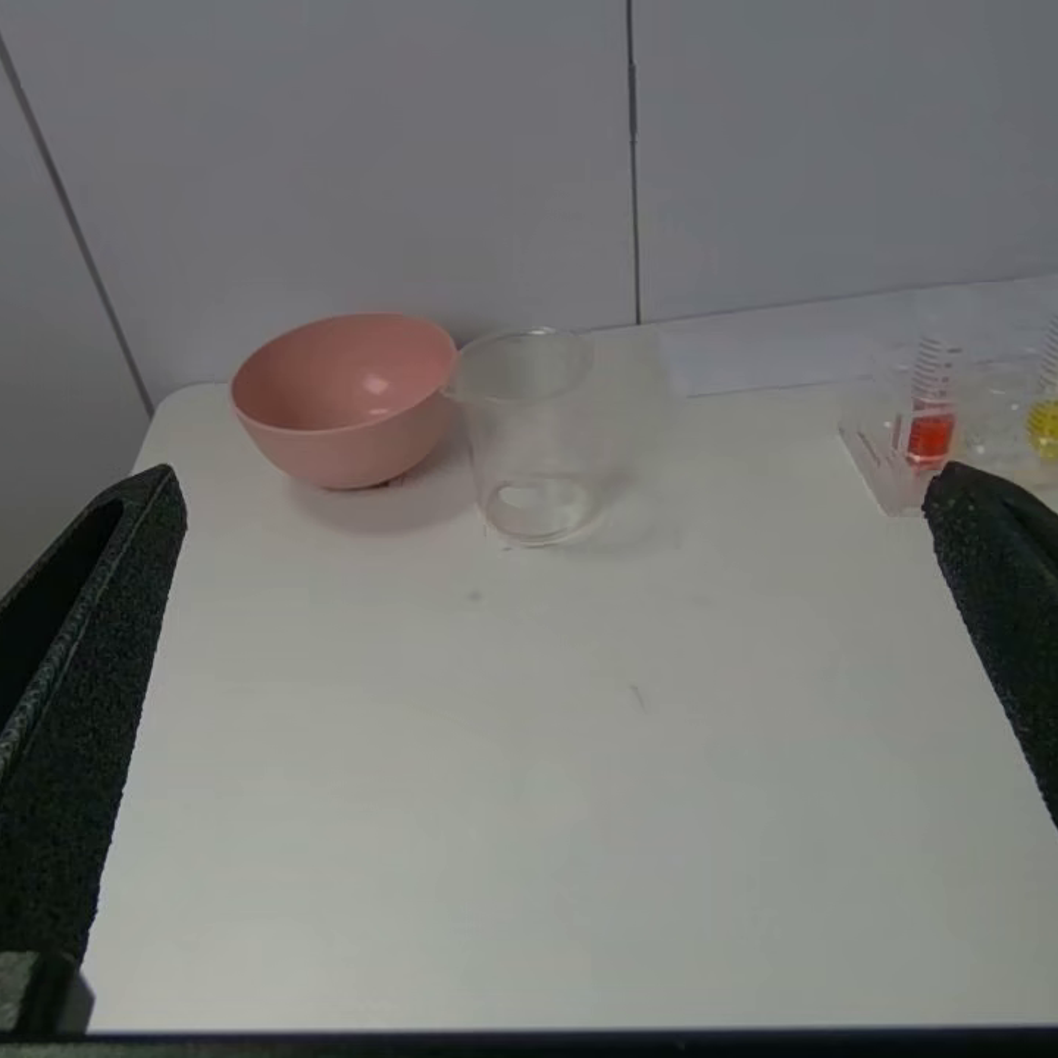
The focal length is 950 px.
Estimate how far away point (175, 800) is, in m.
0.462
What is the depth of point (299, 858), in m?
0.430
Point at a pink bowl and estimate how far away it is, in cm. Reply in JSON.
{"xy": [337, 391], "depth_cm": 66.5}
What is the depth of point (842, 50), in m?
0.622
